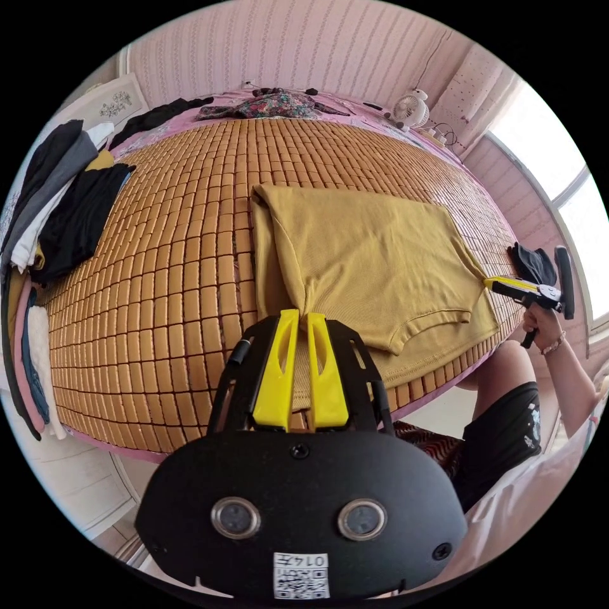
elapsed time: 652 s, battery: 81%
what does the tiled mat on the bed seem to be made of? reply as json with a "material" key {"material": "bamboo or wood"}
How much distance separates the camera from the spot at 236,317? The distance from the camera to the spot at 236,317 is 7.9 in.
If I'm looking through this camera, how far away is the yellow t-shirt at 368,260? Along the camera's viewing axis, the yellow t-shirt at 368,260 is 10.1 in out.
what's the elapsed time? 652 s
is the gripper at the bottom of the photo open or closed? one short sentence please its yellow jaws look nearly closed, with just a narrow gap between them.
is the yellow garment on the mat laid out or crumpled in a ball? laid out, mostly flat
